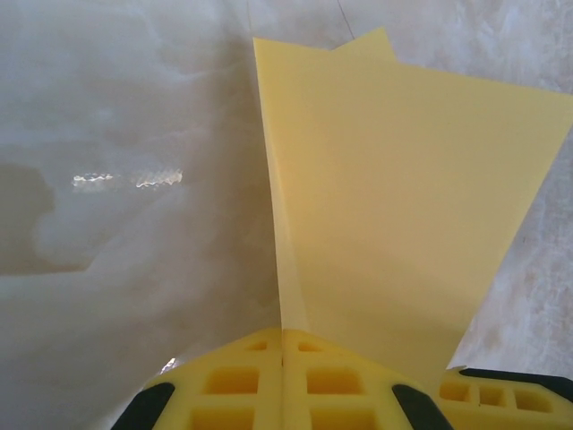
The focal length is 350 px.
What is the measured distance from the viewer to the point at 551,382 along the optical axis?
0.11 metres

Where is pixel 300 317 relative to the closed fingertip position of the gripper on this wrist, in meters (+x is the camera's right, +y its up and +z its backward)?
(0.006, 0.002, -0.020)

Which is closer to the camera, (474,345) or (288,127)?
(288,127)

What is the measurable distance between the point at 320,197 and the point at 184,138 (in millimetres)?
46

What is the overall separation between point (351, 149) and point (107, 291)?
83mm

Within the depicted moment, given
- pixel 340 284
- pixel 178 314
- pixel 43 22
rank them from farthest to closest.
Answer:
pixel 340 284 → pixel 178 314 → pixel 43 22

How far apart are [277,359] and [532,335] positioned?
0.31 metres

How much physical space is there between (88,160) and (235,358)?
0.05m

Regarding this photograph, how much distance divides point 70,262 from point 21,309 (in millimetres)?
13

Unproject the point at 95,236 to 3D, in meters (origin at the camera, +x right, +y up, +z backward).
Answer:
(-0.043, -0.004, -0.081)

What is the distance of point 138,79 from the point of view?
0.08 meters

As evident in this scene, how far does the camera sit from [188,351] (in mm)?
99

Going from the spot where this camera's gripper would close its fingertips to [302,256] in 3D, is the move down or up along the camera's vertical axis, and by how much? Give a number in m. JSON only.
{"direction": "up", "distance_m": 0.022}

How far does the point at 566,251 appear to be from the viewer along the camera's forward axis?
1.082 ft

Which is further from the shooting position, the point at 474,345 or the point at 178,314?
the point at 474,345

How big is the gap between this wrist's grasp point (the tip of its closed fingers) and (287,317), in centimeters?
1.9

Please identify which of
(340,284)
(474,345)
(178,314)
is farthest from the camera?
(474,345)

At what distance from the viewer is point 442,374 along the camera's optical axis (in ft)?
0.40

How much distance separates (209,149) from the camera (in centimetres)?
9.7

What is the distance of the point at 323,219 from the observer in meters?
0.11

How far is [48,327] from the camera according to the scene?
0.253 feet

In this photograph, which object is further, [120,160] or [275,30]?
[275,30]

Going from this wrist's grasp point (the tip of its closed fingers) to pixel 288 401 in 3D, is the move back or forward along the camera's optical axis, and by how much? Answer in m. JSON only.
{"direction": "back", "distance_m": 0.035}

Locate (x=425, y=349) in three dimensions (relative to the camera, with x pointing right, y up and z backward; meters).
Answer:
(0.051, -0.047, -0.124)

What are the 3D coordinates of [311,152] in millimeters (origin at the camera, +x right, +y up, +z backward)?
(10, 21, -112)

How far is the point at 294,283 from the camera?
114mm

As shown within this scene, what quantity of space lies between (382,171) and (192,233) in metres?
0.07
